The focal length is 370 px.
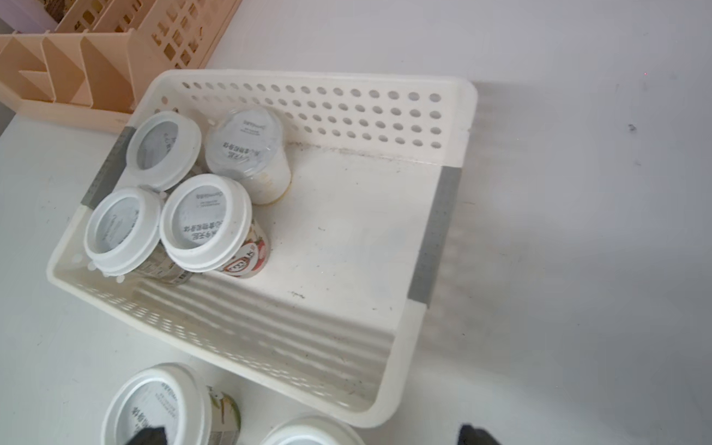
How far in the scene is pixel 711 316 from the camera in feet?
0.812

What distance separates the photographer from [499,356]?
257mm

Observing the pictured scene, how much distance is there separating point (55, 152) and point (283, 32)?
14.10 inches

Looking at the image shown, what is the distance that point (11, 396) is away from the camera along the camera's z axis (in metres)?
0.317

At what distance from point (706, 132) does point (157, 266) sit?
0.422 m

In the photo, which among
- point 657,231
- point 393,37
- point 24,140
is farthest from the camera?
point 24,140

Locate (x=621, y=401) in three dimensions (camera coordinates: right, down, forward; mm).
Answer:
(153, 98, 236)

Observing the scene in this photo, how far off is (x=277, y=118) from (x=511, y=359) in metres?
0.249

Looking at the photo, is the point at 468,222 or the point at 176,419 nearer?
the point at 176,419

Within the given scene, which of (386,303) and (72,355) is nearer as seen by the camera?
(386,303)

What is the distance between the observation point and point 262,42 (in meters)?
0.465

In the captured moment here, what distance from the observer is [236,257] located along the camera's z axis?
276mm

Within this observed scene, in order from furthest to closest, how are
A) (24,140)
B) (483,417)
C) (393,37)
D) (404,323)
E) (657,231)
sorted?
(24,140), (393,37), (657,231), (483,417), (404,323)

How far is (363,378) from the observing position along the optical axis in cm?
26.4

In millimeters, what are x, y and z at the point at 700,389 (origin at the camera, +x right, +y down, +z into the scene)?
(191, 88, 233)

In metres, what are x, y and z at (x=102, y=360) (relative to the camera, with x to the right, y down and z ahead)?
(-0.243, 0.124, 0.315)

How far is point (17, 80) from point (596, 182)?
0.672 metres

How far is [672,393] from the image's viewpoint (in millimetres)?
234

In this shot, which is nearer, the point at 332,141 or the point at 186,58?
the point at 332,141

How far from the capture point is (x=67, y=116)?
1.494ft

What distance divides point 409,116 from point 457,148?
75mm

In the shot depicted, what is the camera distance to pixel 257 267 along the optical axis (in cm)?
31.2

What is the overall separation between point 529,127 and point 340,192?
0.532 feet
